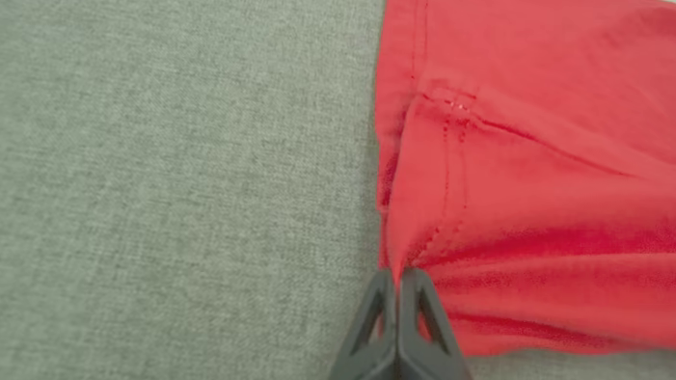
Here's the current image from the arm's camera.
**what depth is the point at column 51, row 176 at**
12.3 centimetres.

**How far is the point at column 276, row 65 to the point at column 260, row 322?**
9.0 centimetres.

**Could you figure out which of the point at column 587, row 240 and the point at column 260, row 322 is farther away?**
The point at column 587, row 240.

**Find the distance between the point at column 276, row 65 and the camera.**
16.2 centimetres.

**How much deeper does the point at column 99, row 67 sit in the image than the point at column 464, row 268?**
3.0 centimetres.

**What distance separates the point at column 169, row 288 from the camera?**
11.0 centimetres.

